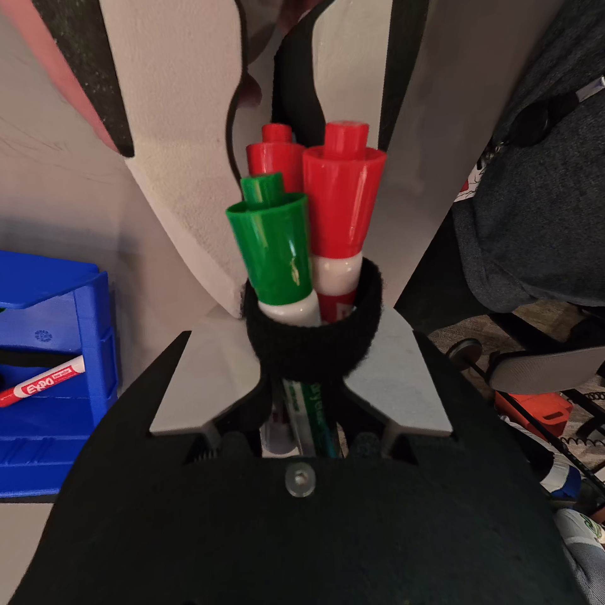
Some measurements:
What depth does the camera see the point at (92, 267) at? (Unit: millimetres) 239 millimetres
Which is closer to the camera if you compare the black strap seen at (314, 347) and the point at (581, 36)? the black strap seen at (314, 347)
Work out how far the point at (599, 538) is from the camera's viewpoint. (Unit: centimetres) 107.9 centimetres
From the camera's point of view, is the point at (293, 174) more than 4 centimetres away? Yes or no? yes
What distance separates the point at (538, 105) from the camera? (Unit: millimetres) 213 millimetres
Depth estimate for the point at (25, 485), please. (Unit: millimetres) 240 millimetres
